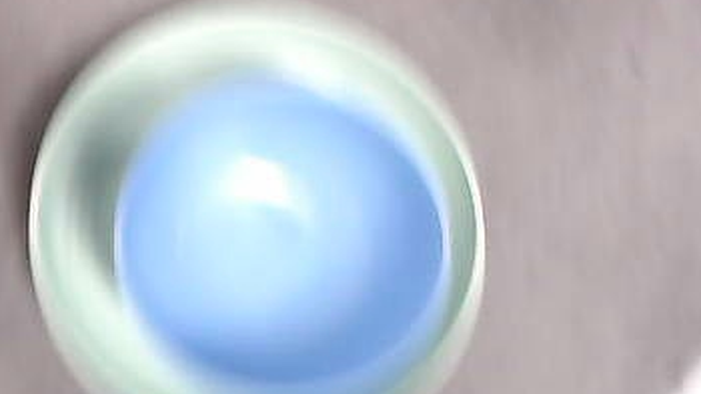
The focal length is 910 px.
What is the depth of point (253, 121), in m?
0.406
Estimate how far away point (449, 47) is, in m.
0.438
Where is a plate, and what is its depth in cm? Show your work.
Location: (87, 247)
Edges: (29, 236), (483, 236)
Span in the image = 483 - 29 = 454 px
Real span ~ 20.0 cm
Distance from the camera = focal length * real span / span in the image = 910 * 20.0 / 454 = 40.1 cm
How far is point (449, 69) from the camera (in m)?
0.436
